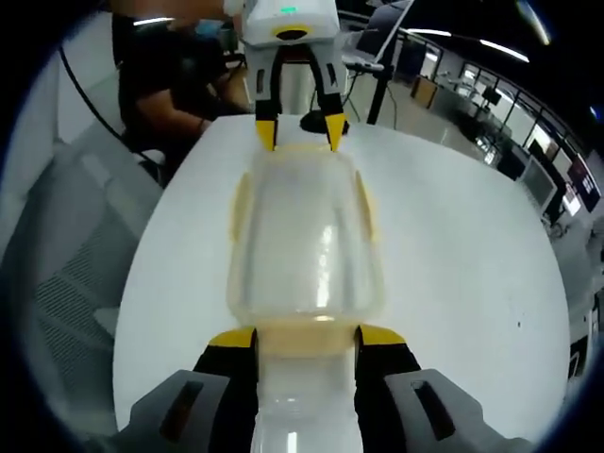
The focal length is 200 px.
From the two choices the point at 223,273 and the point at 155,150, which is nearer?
the point at 223,273

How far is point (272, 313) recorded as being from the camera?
0.501 ft

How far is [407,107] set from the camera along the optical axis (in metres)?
2.912

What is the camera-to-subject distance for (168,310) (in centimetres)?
16.0

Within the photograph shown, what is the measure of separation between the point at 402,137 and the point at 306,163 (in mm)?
316

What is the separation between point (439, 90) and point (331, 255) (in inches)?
189.08

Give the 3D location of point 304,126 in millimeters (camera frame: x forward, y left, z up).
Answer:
(367, -1, 211)

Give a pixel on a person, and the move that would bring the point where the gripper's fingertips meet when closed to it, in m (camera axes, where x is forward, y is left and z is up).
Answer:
(160, 90), offset (0.255, 0.454, 0.493)

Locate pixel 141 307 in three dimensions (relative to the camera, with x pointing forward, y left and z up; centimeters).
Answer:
(15.4, 17.8, -8.3)

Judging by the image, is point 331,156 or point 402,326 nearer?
point 402,326

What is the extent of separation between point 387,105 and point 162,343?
12.365 ft

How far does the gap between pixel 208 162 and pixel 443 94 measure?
479.9 centimetres

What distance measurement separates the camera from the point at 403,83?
3.617 metres

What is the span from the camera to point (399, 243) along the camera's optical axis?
0.232 meters

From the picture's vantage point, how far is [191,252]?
7.86 inches

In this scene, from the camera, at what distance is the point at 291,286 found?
0.554 feet

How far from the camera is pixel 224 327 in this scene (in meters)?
0.161

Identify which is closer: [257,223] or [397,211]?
[257,223]
